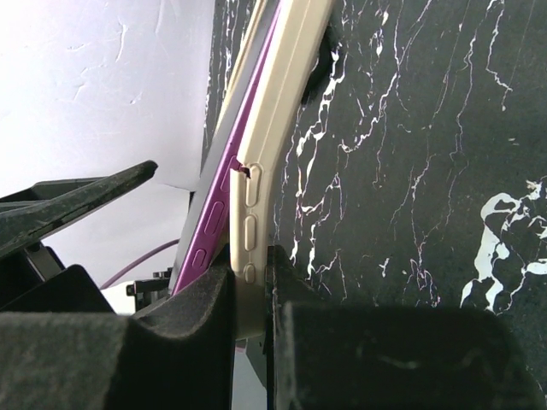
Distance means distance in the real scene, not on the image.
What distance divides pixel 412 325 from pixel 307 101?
1.170 feet

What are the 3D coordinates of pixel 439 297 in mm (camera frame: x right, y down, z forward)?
(106, 59, 235)

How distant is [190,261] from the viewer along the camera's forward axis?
4.42 inches

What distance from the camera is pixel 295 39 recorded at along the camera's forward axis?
0.089 m

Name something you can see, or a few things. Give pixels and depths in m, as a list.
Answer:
- phone [209, 218]: 0.107 m

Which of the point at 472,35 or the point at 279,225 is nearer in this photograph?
the point at 472,35

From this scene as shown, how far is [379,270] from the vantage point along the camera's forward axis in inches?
11.12

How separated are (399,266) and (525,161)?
10.9 centimetres

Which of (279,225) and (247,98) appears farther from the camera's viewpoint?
(279,225)

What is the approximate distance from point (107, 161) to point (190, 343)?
68.0 cm

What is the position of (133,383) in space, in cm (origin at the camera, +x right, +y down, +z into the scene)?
(-1.6, 2.1, 4.2)

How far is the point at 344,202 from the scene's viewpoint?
321mm

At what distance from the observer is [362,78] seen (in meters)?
0.295

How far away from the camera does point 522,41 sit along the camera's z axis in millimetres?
187

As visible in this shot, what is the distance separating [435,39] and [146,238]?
0.655 meters

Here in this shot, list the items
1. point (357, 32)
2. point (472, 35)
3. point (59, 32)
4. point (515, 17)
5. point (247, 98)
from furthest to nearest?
1. point (59, 32)
2. point (357, 32)
3. point (472, 35)
4. point (515, 17)
5. point (247, 98)

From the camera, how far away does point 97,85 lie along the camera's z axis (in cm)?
61.6

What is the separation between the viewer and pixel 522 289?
18.9 centimetres
